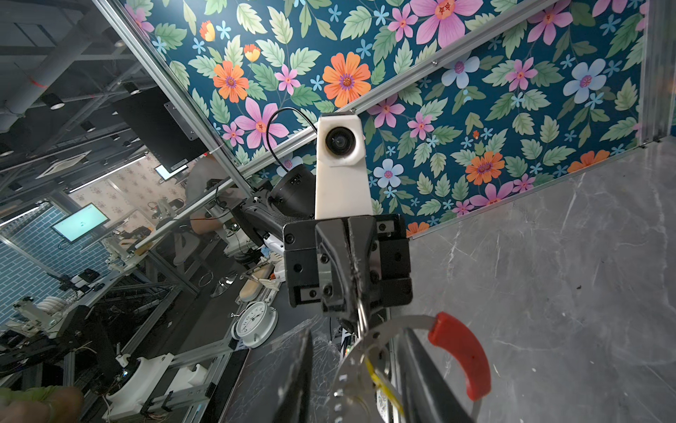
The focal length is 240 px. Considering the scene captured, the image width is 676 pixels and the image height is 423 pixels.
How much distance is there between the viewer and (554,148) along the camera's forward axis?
0.645 m

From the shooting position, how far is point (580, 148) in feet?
2.101

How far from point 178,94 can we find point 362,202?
64.8 centimetres

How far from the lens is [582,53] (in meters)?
0.541

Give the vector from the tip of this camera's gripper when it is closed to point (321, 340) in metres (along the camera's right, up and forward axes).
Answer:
(-0.078, -0.264, 0.488)

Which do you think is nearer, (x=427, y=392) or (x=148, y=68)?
(x=427, y=392)

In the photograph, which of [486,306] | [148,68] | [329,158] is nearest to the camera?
[329,158]

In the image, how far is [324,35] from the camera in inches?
21.43

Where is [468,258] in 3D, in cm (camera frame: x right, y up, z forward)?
(27.1, -12.3, 56.9)

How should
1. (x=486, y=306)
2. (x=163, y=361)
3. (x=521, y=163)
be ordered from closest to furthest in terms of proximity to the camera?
(x=486, y=306), (x=521, y=163), (x=163, y=361)

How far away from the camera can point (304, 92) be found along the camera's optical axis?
1.978 feet

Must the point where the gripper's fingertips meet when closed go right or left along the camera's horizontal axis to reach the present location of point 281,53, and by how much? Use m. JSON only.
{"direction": "left", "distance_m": 0.173}

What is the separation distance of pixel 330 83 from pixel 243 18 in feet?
0.752

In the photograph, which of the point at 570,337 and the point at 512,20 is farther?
the point at 512,20

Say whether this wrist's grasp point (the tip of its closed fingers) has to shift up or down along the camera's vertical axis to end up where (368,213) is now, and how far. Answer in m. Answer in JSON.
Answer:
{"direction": "up", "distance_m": 0.043}

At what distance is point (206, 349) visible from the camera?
74.8 centimetres

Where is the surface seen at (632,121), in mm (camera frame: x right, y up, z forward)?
(703, 197, 599)

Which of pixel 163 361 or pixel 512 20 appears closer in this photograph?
pixel 512 20

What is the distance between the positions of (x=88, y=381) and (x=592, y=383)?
3.682 ft

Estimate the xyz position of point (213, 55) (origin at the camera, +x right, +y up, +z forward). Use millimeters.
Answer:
(-339, 334, 571)

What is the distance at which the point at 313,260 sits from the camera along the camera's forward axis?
18.6cm

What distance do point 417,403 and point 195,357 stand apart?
94.3cm

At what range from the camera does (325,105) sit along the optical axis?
0.615m

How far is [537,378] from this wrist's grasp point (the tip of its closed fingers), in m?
0.423

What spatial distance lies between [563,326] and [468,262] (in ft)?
0.648

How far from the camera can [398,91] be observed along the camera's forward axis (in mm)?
560

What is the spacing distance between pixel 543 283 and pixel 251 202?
22.44 inches
